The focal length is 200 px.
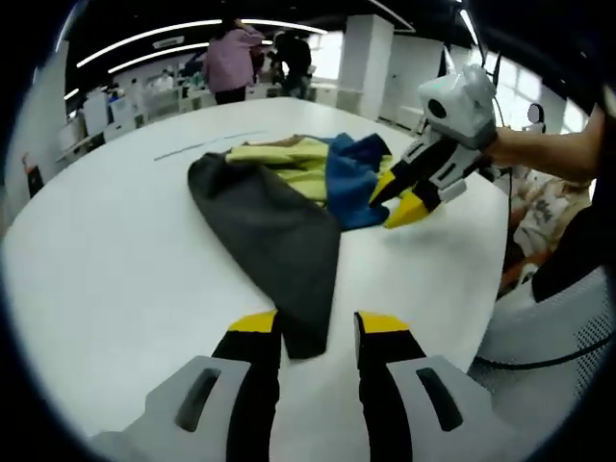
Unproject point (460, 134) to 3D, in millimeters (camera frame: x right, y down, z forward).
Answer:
(148, -96, 156)

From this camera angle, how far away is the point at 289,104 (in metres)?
0.814

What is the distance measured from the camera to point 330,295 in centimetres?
15.2

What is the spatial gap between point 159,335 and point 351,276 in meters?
0.175

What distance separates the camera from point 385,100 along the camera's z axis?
4.040 metres

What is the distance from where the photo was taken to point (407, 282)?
0.176 metres

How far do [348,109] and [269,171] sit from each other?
4.169m

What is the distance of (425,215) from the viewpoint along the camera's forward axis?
195 millimetres

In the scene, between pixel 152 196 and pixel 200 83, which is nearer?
pixel 152 196

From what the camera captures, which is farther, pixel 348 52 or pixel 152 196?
pixel 348 52

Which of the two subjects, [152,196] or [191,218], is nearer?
[191,218]

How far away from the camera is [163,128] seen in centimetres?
53.5

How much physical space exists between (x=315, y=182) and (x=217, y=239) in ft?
0.475

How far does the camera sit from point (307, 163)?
0.284m

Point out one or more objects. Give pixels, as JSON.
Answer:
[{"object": "round white table", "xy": [115, 261]}]

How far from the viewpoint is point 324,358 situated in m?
0.121

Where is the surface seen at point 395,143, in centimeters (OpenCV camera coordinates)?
(22.0, -23.4, 51.0)
